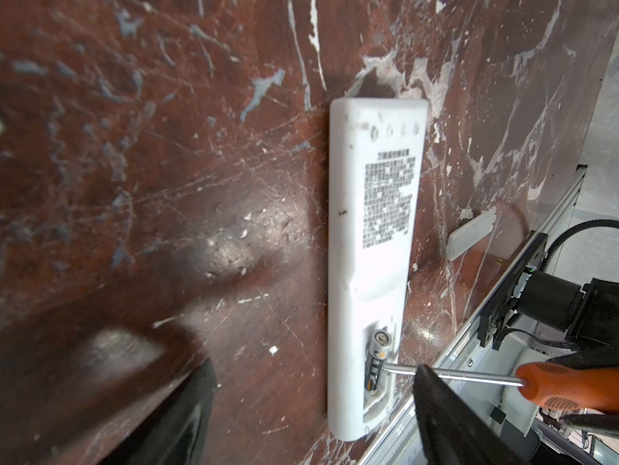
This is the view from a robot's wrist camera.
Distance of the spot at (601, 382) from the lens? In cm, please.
14.3 centimeters
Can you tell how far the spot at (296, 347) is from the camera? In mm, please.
135 millimeters
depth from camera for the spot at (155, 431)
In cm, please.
6.6 centimeters
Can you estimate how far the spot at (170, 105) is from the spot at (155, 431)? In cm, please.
8.0 centimeters
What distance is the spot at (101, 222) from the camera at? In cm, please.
7.2 centimeters
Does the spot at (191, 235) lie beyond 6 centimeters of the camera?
yep
